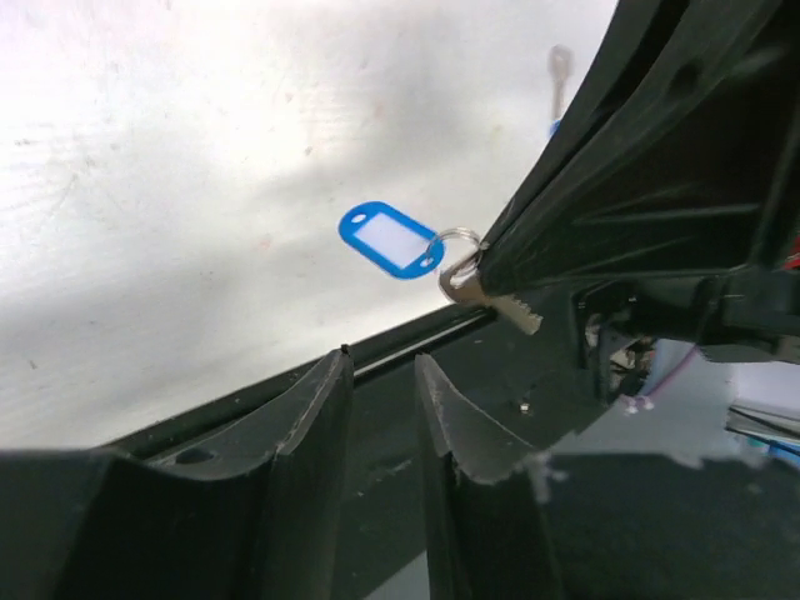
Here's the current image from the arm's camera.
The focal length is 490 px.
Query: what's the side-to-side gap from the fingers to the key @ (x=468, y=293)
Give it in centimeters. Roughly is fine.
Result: Around 3 centimetres to the right.
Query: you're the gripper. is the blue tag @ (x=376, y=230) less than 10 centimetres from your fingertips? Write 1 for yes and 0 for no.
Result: 1
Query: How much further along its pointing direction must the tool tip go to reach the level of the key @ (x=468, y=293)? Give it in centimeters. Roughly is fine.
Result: It's 3 centimetres.
